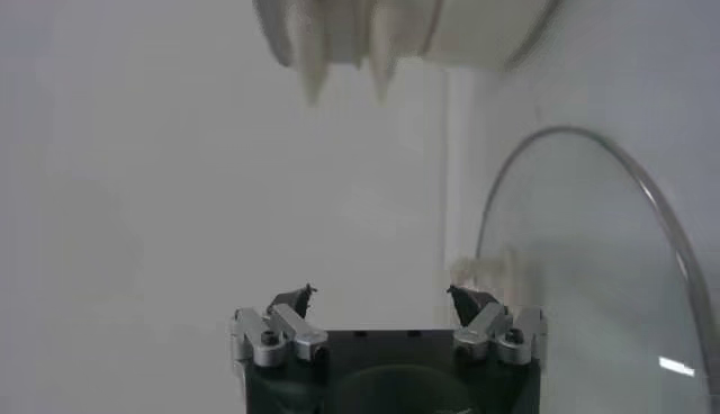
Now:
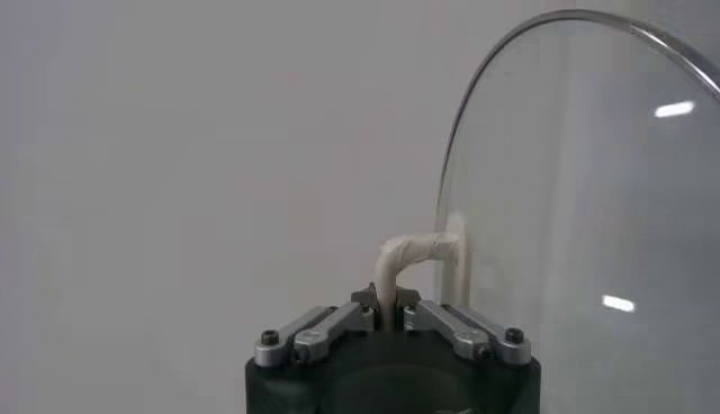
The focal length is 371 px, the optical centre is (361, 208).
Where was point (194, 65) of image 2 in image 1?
[90, 132]
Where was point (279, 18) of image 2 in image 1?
[171, 91]
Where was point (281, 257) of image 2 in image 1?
[179, 302]
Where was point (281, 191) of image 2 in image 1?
[177, 242]
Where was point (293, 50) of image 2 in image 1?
[184, 118]
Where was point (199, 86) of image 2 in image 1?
[96, 150]
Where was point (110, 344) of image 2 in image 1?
out of view
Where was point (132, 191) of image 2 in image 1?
[23, 251]
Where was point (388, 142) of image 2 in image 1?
[272, 194]
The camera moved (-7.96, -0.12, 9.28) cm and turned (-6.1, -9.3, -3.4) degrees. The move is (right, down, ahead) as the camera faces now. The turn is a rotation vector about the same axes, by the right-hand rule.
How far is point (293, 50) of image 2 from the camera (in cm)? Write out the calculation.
In image 1: (184, 118)
Lens distortion: small
With the camera's turn undone = (184, 118) rotated by (6.1, 9.3, 3.4) degrees = (255, 73)
Shift in x = 255 - 293 = -38 px
Pixels from centre = 255 - 361 = -106 px
Depth = (focal length * move right - pixels from centre * move ahead) / shift = (371 * (-7.96) - (-106) * 9.28) / (-38) = (-2953.16 - (-983.68)) / (-38) = -1969.48 / (-38) = 51.8 cm
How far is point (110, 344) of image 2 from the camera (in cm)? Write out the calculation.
In image 1: out of view, so can't triangulate
Depth ~ 56.7 cm
